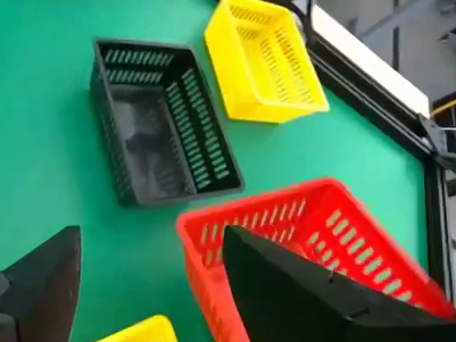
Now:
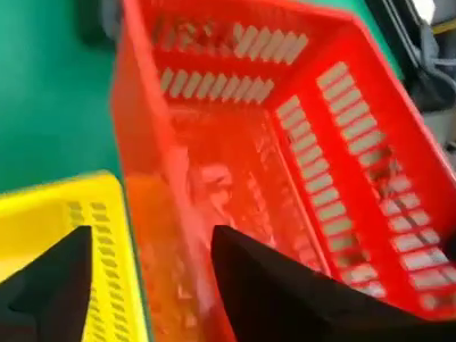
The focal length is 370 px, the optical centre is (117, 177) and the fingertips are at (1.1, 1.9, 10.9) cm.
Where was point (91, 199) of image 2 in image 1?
[150, 340]
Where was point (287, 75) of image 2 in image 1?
[301, 220]
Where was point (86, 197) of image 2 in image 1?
[147, 338]
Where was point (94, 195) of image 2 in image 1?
[153, 336]
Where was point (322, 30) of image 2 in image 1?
[313, 192]
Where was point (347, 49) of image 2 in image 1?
[335, 202]
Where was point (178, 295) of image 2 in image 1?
out of view
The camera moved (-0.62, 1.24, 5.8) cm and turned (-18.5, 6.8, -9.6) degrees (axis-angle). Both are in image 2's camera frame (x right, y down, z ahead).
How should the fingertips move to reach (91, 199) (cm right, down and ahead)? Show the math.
Match in image 1: (150, 340)
Lens distortion: small, but there's too little parallax to triangulate reliably
Estimated depth ≈ 21.1 cm
Right of the camera = (x - centre x) * depth / focal length = (91 - 117) * 21.1 / 370 = -1.5 cm
Down from the camera = (y - centre y) * depth / focal length = (199 - 177) * 21.1 / 370 = 1.3 cm
Offset = (right, down, depth) - fingertips = (-1.5, 1.3, 21.1) - (1.1, 1.9, 10.9) = (-2.6, -0.6, 10.2) cm
Is that point where the fingertips would close? no
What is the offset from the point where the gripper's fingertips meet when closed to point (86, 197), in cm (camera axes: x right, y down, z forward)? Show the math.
Match in image 1: (147, 338)
Lens distortion: small, but there's too little parallax to triangulate reliably
Estimated depth ≈ 21.3 cm
Right of the camera = (x - centre x) * depth / focal length = (86 - 117) * 21.3 / 370 = -1.8 cm
Down from the camera = (y - centre y) * depth / focal length = (197 - 177) * 21.3 / 370 = 1.2 cm
Offset = (right, down, depth) - fingertips = (-1.8, 1.2, 21.3) - (1.1, 1.9, 10.9) = (-2.9, -0.7, 10.4) cm
Is that point where the fingertips would close? no
